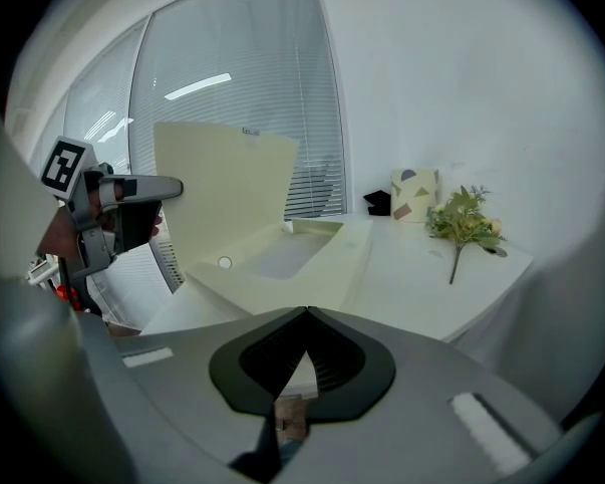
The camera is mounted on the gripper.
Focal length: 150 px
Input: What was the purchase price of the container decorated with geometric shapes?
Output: The price of the container cannot be determined from the photo.
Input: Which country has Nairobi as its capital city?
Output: Kenya
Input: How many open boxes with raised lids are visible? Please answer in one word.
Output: One
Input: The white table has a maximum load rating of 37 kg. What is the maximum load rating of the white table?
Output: The maximum load rating of the white table is 37 kg.
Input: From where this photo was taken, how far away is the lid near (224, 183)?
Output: Relative to the camera, the lid near (224, 183) sits at a depth of 0.225 meters.
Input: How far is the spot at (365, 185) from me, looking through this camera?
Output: The camera is separated from the spot at (365, 185) by 0.612 meters.
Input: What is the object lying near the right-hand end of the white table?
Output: A bunch of flowers
